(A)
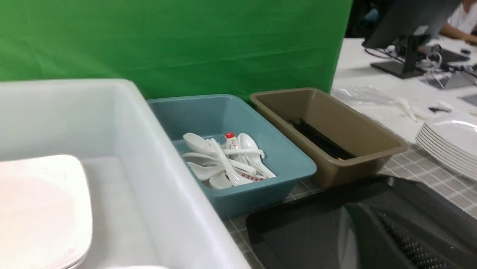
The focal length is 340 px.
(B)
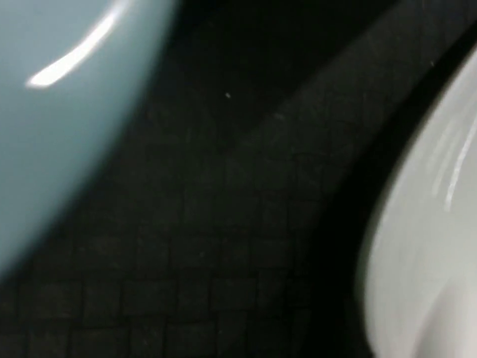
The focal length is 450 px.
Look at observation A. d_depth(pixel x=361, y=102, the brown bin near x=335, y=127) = 0.283 meters
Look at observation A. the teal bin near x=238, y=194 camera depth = 0.486 meters
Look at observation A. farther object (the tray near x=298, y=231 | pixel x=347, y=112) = pixel x=347, y=112
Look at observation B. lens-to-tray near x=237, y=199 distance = 0.112 meters
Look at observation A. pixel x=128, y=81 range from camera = 0.589 meters
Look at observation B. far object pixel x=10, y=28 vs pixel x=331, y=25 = pixel x=331, y=25
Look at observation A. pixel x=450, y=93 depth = 1.373 meters
